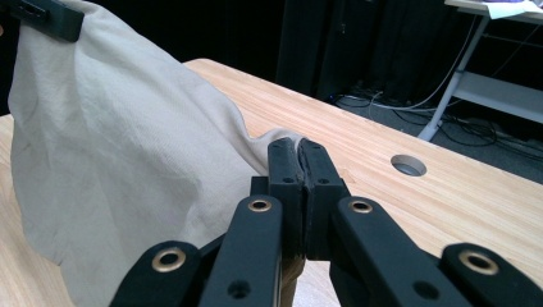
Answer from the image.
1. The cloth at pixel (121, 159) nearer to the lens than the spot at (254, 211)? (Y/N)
N
